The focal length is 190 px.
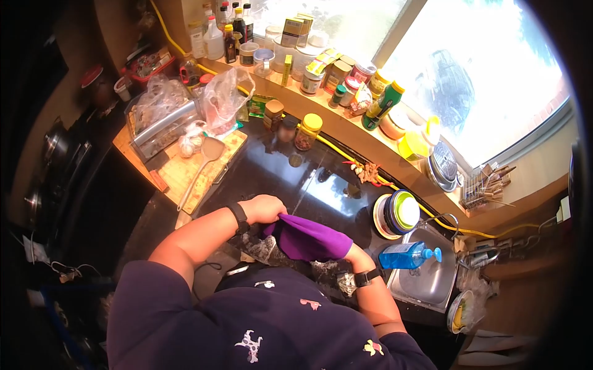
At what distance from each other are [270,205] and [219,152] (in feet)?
1.289

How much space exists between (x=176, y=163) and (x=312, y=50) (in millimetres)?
692

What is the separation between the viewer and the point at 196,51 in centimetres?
61.0

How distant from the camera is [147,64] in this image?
58.7 cm

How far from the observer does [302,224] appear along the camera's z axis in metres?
0.467

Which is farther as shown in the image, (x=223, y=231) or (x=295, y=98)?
(x=295, y=98)

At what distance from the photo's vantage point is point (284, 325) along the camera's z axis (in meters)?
0.195

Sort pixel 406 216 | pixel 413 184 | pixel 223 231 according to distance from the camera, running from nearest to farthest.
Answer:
pixel 223 231 → pixel 406 216 → pixel 413 184

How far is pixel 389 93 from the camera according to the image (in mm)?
507

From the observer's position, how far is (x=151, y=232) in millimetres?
1148

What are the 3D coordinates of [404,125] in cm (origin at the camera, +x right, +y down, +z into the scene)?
(43.7, -24.0, 62.5)

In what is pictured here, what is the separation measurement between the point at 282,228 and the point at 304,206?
199 millimetres

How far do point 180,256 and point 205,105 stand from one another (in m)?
0.578

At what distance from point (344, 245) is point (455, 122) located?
0.801 m

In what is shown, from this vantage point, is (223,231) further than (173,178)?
No

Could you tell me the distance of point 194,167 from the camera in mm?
672

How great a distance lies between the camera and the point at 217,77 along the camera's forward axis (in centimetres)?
61.7

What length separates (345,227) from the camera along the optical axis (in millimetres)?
729

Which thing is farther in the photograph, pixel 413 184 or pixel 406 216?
pixel 413 184

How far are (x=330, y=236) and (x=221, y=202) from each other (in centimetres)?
43.1

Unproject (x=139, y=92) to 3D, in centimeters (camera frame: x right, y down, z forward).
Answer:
(-88.0, -54.1, 71.0)

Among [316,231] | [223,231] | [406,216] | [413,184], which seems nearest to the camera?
[223,231]

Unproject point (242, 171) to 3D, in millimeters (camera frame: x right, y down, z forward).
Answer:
(-203, -63, 730)
